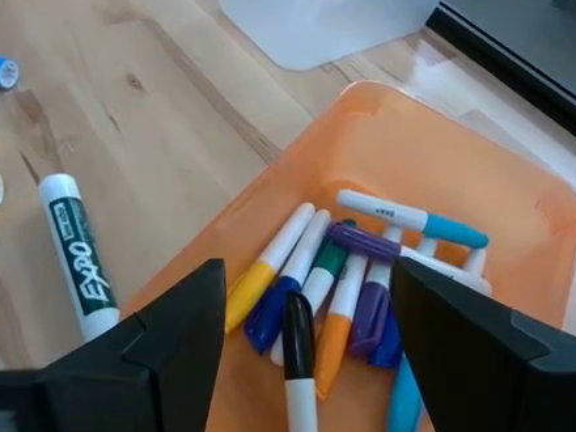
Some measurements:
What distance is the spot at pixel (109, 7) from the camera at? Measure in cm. About 33.5 centimeters.
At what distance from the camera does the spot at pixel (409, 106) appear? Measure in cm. About 22.9 centimeters.
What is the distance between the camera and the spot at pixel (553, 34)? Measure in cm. About 214.7 centimeters.
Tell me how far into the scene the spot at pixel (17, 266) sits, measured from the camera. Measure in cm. About 20.4 centimeters.
